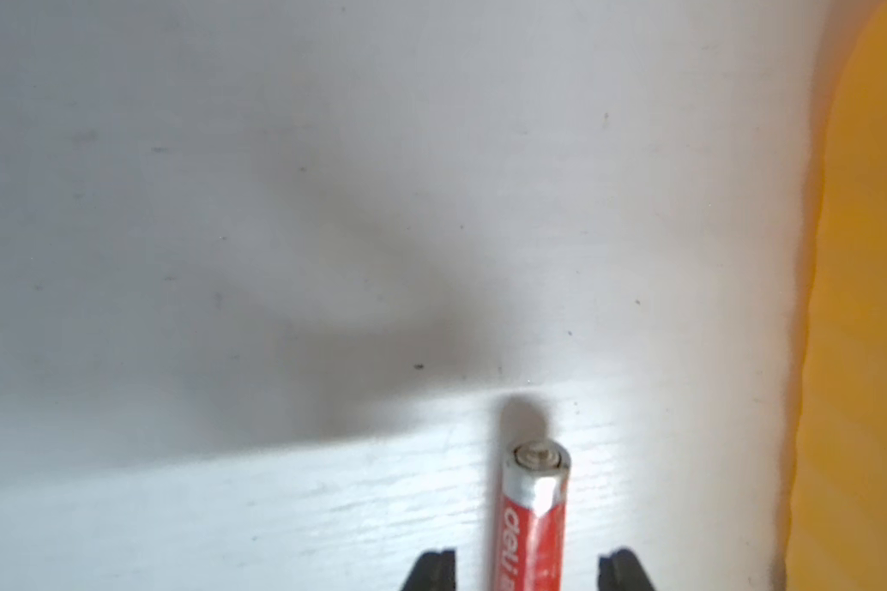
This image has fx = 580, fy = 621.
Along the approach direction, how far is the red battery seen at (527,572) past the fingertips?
About 1.2 centimetres.

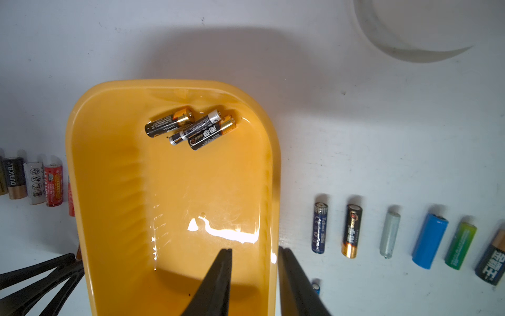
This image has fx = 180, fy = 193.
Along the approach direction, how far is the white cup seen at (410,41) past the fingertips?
About 11.4 centimetres.

